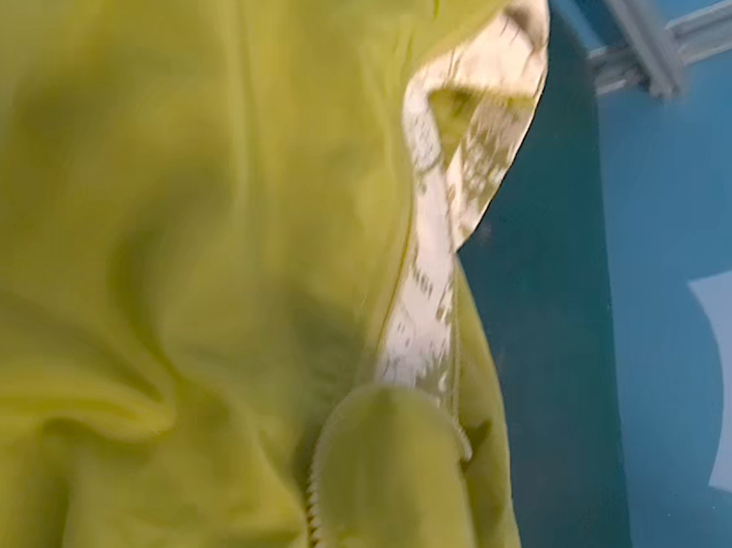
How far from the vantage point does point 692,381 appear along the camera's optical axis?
25.31 inches

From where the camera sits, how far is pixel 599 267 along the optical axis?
0.674 meters

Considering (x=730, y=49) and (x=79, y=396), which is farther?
(x=730, y=49)

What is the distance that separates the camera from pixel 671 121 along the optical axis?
701 mm

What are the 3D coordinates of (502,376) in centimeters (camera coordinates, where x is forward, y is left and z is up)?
(46.6, -10.3, -7.3)

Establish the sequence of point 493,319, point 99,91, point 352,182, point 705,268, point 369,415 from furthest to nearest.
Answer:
1. point 705,268
2. point 493,319
3. point 352,182
4. point 369,415
5. point 99,91

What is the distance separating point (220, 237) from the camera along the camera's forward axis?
0.692ft

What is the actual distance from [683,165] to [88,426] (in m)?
0.668

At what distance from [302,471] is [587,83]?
0.638 meters

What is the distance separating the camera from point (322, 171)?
25.0 centimetres

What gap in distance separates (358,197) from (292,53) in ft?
0.173

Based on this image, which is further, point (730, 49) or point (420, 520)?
point (730, 49)

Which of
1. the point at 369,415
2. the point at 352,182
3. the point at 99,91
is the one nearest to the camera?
the point at 99,91

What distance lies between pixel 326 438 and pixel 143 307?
0.069 m

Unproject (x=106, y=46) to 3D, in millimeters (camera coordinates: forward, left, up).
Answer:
(195, 68, 56)

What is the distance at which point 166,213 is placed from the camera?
0.673ft

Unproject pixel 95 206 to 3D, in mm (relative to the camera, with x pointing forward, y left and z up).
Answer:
(196, 73, 16)

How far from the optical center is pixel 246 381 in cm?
21.5

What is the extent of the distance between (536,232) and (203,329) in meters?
0.399

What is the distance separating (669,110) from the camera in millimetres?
705

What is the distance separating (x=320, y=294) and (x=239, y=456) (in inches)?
2.66

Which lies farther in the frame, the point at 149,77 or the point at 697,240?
the point at 697,240

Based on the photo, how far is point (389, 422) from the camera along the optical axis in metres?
0.214
